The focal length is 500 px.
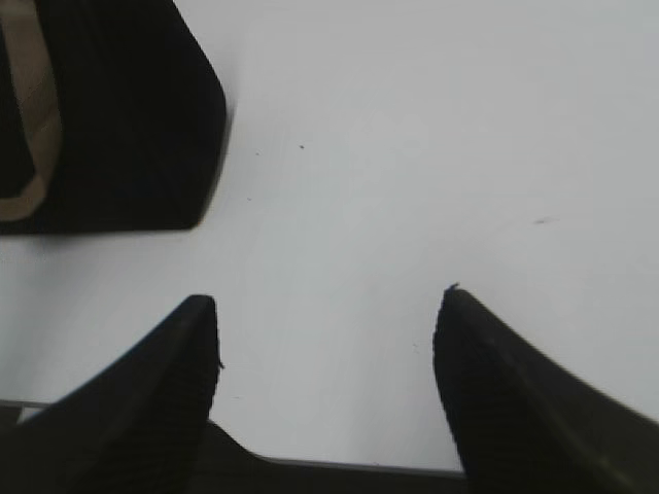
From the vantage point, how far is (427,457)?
30.0cm

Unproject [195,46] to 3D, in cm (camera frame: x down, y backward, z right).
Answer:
(-15.5, -43.4, -11.7)

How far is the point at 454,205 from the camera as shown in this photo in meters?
0.402

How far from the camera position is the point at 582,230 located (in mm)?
374

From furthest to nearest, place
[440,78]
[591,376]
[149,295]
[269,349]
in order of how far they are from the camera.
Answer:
[440,78] → [149,295] → [269,349] → [591,376]

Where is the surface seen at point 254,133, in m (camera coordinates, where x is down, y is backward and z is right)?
(-0.091, -0.481, -0.073)

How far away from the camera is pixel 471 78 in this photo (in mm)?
484

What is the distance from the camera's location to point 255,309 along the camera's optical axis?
37.2 cm

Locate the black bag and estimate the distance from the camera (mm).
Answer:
(124, 114), 339 mm

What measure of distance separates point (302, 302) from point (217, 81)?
0.237 metres

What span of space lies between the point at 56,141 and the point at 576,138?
1.328ft

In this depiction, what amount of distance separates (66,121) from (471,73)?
1.160 ft

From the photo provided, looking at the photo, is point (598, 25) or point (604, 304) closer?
point (604, 304)

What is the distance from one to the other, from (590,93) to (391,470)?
36.1 cm

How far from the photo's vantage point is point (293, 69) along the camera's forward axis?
0.528 metres

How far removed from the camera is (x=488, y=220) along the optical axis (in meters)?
0.389

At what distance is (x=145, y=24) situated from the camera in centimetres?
35.5

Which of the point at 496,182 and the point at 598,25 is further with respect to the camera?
the point at 598,25
